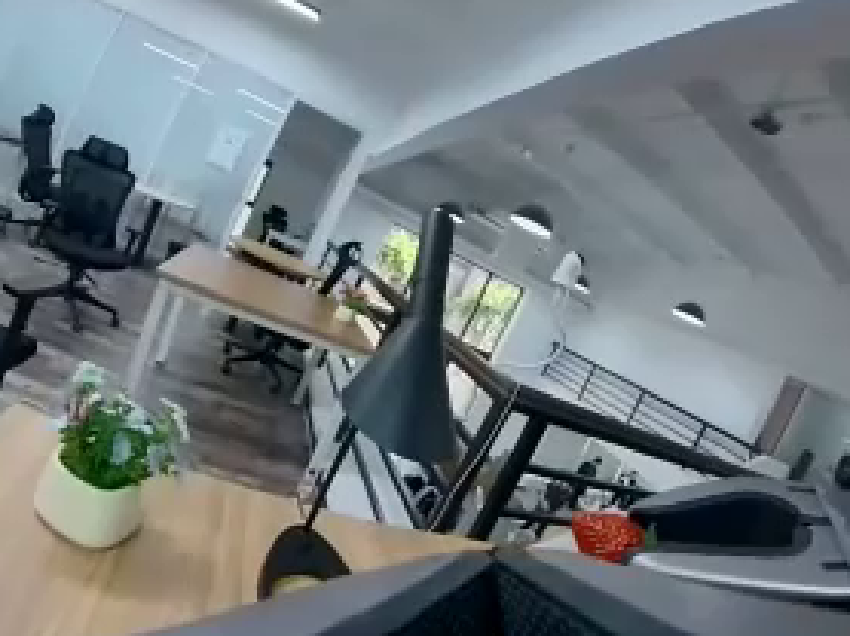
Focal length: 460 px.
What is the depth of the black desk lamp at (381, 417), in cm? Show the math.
Actual size ≈ 13.2 cm
Opposite edges: (339, 398), (453, 450)
Size in pixels = √((453 - 339)² + (450 - 398)²) = 125 px
Depth = focal length · actual size / size in pixels = 460 · 13.2 / 125 = 48.6 cm
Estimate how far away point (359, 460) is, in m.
2.11
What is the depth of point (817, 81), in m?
2.30
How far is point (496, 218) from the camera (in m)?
6.65
